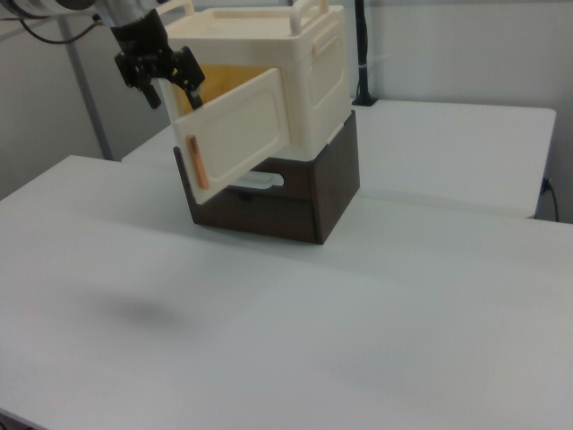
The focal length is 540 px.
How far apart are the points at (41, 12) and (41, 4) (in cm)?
2.7
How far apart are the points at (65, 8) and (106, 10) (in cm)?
9.3
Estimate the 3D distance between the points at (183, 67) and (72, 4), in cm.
19.1
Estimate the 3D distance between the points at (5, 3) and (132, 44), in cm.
17.3
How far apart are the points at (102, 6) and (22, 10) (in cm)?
10.7
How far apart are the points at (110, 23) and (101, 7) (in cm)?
2.5
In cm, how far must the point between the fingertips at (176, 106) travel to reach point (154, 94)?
4.8
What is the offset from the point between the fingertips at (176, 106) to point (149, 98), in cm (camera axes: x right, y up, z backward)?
-4.7, 1.3, -0.2
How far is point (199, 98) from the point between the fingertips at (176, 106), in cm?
5.6
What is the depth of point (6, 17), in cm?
73.1
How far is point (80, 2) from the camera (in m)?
0.690
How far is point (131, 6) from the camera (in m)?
0.774
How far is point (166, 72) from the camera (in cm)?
85.8
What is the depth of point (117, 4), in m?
0.767
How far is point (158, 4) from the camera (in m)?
0.793
